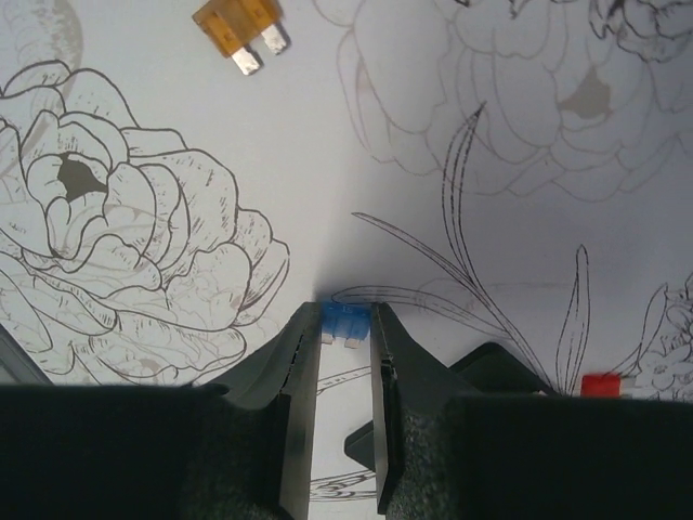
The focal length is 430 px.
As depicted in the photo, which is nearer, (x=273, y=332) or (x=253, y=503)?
(x=253, y=503)

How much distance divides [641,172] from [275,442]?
12.3 cm

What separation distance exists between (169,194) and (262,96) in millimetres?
45

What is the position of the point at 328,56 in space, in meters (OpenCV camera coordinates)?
(-0.006, -0.055, 0.112)

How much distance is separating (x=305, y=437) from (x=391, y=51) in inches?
3.86

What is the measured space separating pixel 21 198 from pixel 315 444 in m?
0.151

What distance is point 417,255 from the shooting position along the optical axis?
5.52 inches

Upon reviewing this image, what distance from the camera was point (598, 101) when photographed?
0.112 metres

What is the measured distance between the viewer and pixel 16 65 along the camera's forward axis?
0.120m

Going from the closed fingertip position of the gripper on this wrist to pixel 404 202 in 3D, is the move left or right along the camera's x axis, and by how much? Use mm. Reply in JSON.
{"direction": "right", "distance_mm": 22}

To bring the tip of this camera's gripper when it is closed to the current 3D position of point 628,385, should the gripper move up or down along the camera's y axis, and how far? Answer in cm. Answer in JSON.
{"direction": "down", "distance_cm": 2.9}

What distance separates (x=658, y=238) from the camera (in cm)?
13.0

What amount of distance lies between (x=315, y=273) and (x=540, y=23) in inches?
3.80

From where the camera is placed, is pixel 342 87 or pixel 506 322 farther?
pixel 506 322

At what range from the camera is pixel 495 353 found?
15.6 cm

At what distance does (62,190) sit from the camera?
0.140 meters

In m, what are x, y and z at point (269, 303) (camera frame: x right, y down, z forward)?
(-0.030, 0.015, 0.156)

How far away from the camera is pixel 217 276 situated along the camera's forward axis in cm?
15.2

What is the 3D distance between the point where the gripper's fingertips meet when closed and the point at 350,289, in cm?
1.0

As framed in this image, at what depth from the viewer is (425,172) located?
0.414ft

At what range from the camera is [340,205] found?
0.134 m

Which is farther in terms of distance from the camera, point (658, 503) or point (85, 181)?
point (85, 181)

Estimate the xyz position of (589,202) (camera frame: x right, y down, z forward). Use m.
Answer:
(0.071, -0.018, 0.126)

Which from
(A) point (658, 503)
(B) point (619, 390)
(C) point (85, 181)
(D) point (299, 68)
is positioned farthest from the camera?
(B) point (619, 390)

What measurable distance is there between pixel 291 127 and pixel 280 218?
3.0 cm

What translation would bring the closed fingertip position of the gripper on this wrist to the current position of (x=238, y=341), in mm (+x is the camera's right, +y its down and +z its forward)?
(-38, 13, 17)

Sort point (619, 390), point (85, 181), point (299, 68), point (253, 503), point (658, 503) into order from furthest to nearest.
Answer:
point (619, 390) > point (85, 181) > point (299, 68) > point (253, 503) > point (658, 503)
